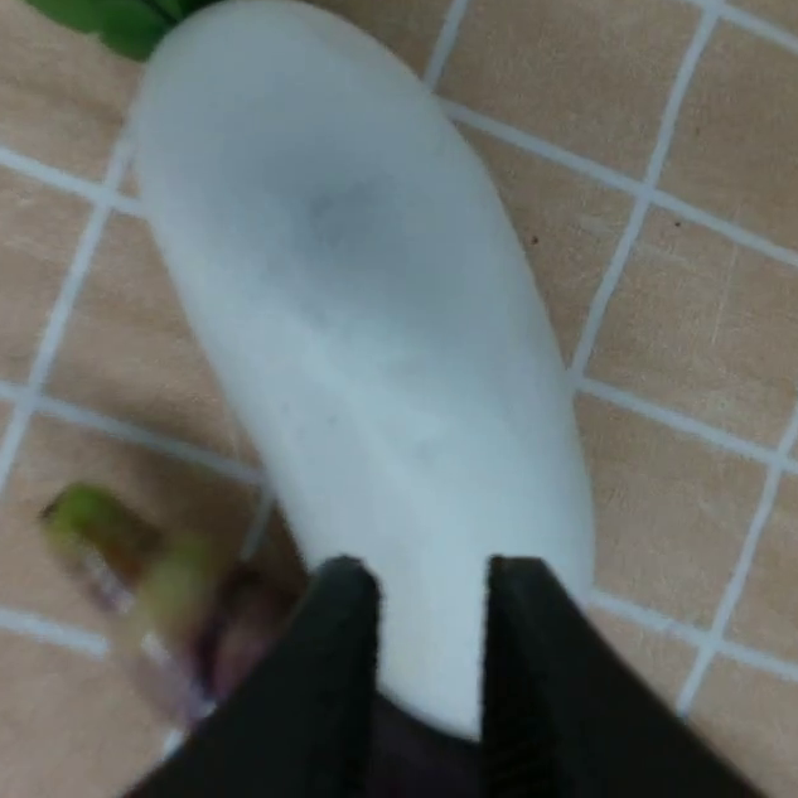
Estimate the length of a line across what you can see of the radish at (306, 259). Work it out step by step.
Real size ≈ 5.6 cm
Opposite edges: (190, 324), (481, 163)
Apparent size = sqrt((481 - 190)^2 + (324 - 163)^2) = 333 px
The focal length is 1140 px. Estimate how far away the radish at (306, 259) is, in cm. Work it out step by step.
Depth = focal length * real size / apparent size = 1140 * 5.6 / 333 = 19.2 cm
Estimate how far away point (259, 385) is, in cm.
18.7
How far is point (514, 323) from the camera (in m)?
0.190
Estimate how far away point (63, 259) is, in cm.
21.8
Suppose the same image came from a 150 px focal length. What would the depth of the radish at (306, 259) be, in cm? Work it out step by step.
Depth = focal length * real size / apparent size = 150 * 5.6 / 333 = 2.5 cm
